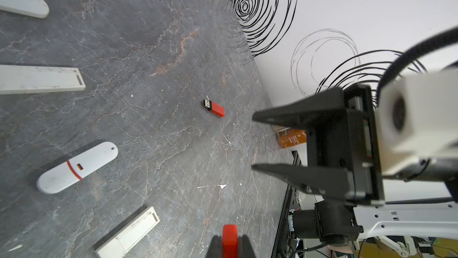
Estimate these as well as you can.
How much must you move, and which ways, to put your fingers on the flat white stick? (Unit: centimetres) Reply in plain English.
I'd say 15.2 cm left, 6.4 cm up and 8.3 cm forward.

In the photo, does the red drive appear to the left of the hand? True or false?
true

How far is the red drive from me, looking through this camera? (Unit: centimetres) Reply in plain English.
That's 32.7 cm.

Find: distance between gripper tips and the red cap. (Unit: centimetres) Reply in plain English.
That's about 0.9 cm.

